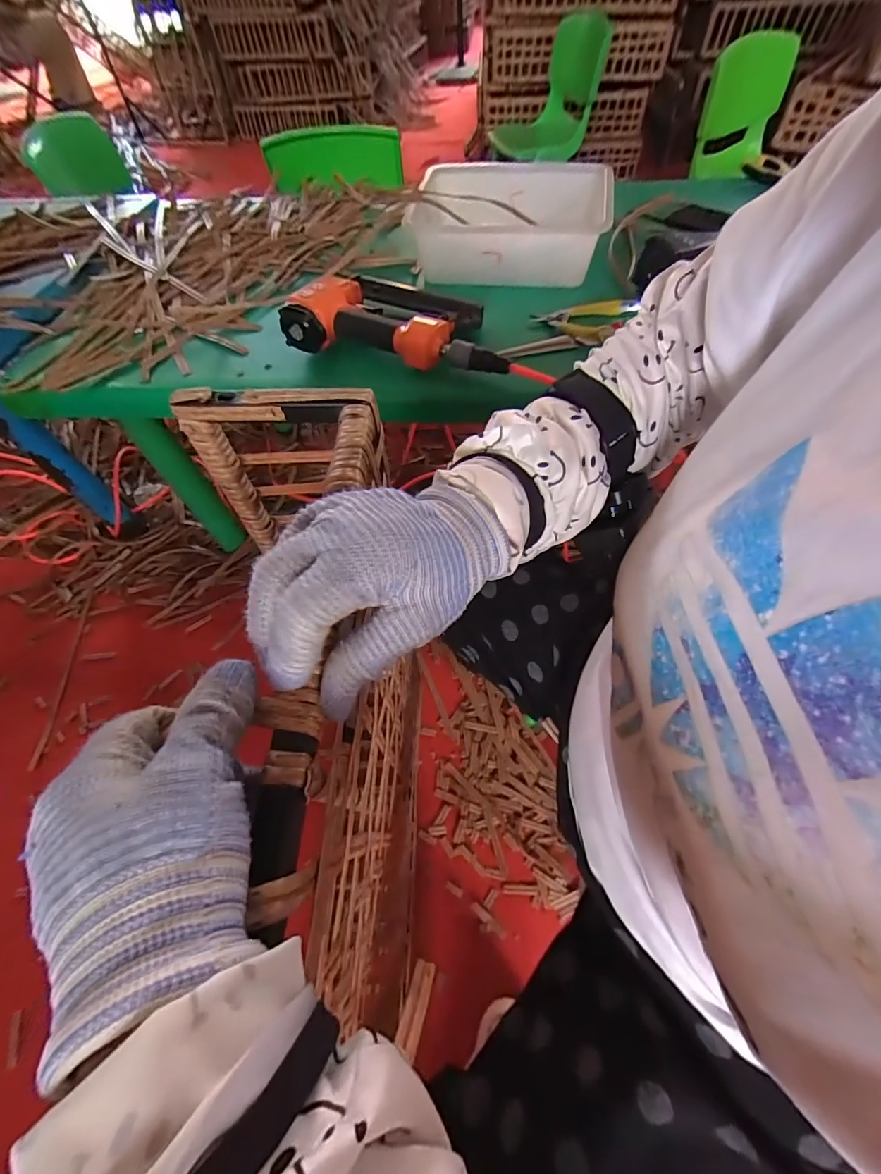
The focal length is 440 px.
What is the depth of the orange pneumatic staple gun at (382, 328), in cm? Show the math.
Edges: (279, 307), (469, 334)
True span: about 25.4 cm
Span in pixels = sqrt((469 - 279)^2 + (334 - 307)^2) = 192 px
Depth = focal length * true span / span in pixels = 440 * 25.4 / 192 = 58.2 cm
